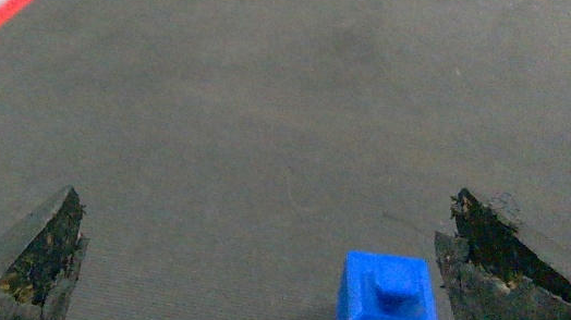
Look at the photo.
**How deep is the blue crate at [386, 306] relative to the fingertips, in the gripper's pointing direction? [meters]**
0.069 m

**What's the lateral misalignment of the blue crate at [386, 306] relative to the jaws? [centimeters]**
right: 7.1 cm

